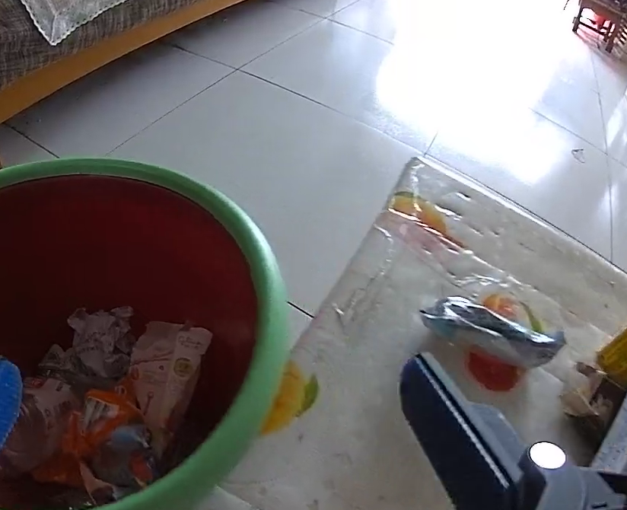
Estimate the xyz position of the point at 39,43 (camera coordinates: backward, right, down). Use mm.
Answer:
(-717, -508, -410)

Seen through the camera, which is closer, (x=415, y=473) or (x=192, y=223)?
(x=415, y=473)

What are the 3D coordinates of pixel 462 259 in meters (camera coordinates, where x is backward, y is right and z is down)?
(-0.324, 0.107, 0.004)

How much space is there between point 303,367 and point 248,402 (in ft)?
0.197

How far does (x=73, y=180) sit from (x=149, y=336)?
5.77 inches

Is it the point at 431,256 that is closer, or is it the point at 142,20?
the point at 431,256

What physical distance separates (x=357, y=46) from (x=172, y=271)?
1422mm

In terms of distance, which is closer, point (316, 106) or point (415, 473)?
point (415, 473)

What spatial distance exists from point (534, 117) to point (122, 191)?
1.538m

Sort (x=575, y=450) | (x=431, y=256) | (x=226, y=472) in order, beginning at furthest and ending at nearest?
(x=431, y=256)
(x=575, y=450)
(x=226, y=472)

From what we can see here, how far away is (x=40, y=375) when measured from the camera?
1.167 ft

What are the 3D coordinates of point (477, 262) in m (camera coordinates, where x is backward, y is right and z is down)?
(-0.325, 0.119, 0.006)

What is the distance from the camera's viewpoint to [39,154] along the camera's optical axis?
2.978 ft

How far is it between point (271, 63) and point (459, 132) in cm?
59.4

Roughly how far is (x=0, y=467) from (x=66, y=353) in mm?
150

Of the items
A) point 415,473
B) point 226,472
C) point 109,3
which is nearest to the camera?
point 226,472

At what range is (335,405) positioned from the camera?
238 mm

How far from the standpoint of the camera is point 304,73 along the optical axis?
1316 millimetres

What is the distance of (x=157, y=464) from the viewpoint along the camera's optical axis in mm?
246

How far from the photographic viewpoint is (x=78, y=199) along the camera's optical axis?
29.0 cm

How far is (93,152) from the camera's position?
0.942 metres

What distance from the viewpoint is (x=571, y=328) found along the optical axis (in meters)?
0.303

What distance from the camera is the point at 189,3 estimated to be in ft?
3.483
